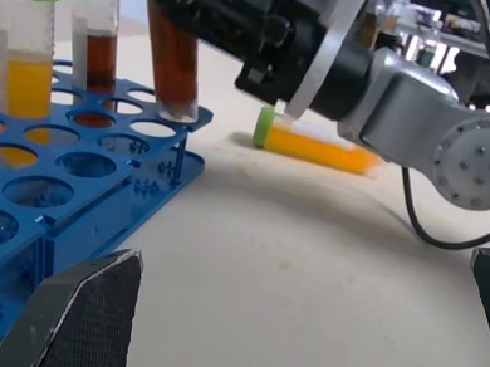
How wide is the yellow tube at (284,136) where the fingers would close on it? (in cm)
Around 2.7 centimeters.
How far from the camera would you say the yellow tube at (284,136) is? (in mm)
Around 424 millimeters.
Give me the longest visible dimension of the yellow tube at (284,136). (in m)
Around 0.109 meters.
